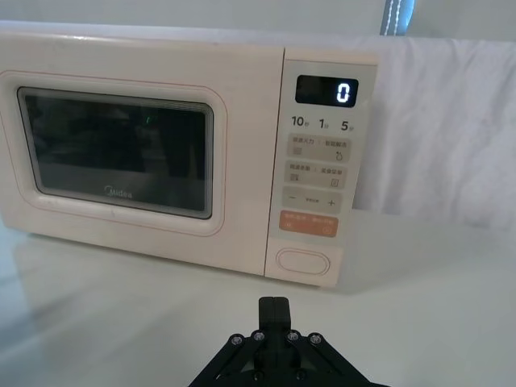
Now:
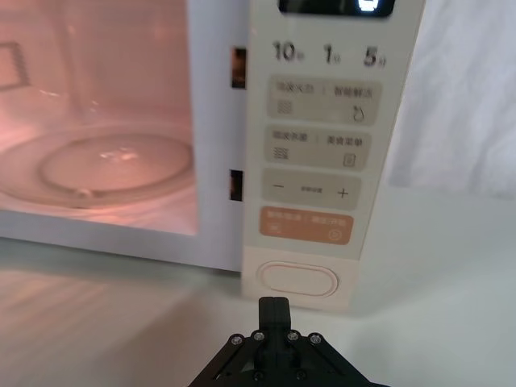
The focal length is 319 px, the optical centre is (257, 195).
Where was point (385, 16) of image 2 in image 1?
[352, 106]
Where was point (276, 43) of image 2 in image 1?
[294, 117]
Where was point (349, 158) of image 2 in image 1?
[334, 181]
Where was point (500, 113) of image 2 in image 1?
[468, 159]
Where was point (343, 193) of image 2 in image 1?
[331, 202]
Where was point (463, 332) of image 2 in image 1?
[418, 308]
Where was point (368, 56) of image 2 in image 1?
[343, 125]
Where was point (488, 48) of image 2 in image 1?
[454, 111]
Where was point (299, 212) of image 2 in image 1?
[304, 214]
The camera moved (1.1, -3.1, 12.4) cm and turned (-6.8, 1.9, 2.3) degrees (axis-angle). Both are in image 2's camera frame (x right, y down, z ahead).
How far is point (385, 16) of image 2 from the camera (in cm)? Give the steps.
In image 1: (352, 106)
Lens distortion: small
Without the rotation = (352, 106) rotated by (6.8, -1.9, -2.3) degrees = (340, 61)
Parallax in x = 340 - 385 = -45 px
Pixels from centre = 340 - 257 = 83 px
Depth = (focal length * move right - pixels from centre * move ahead) / parallax = (319 * 1.1 - 83 * 12.4) / (-45) = (350.9 - 1029.2) / (-45) = -678.3 / (-45) = 15.1 cm
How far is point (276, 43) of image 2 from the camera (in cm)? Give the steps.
In image 1: (294, 117)
Lens distortion: small
Without the rotation = (294, 117) rotated by (6.8, -1.9, -2.3) degrees = (280, 75)
Parallax in y = 75 - 43 = 32 px
Pixels from centre = 75 - 195 = -120 px
Depth = (focal length * move down - pixels from centre * move ahead) / parallax = (319 * (-3.1) - (-120) * 12.4) / 32 = (-988.9 - (-1488)) / 32 = 499.1 / 32 = 15.6 cm
